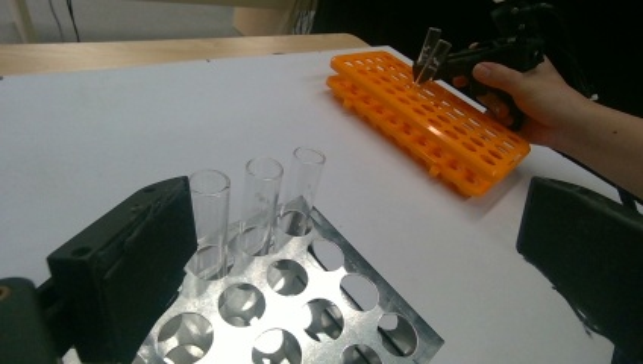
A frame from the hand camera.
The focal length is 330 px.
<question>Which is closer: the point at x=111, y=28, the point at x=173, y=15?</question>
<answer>point at x=111, y=28</answer>
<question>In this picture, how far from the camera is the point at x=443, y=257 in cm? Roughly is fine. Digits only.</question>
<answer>29</answer>
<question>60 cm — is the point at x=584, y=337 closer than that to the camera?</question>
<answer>Yes.</answer>
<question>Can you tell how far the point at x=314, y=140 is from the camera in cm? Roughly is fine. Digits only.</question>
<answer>36</answer>
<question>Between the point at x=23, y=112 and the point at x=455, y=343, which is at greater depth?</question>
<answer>point at x=23, y=112</answer>
